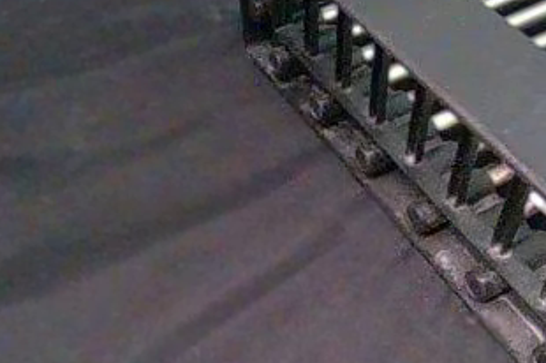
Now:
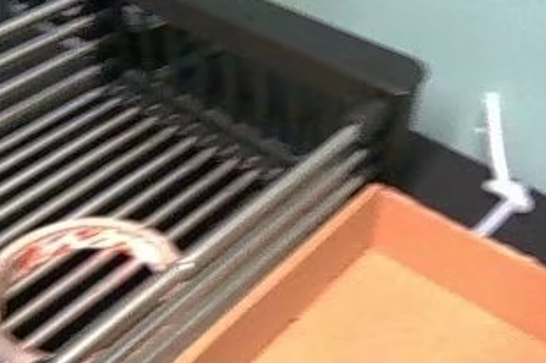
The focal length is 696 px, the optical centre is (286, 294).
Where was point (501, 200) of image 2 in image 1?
out of view
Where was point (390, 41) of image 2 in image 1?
out of view
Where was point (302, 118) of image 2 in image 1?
out of view
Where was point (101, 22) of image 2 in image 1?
out of view
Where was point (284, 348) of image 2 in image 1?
out of view
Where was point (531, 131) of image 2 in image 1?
out of view
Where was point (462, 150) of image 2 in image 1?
out of view
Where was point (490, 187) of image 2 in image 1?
out of view
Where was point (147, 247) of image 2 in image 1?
out of view
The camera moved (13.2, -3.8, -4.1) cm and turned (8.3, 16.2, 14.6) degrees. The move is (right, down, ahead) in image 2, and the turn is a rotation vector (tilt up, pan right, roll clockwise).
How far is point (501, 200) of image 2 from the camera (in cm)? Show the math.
In image 1: out of view, so can't triangulate
Estimated depth ≈ 39.3 cm
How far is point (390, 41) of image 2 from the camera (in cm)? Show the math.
In image 1: out of view, so can't triangulate
Estimated depth ≈ 42.4 cm
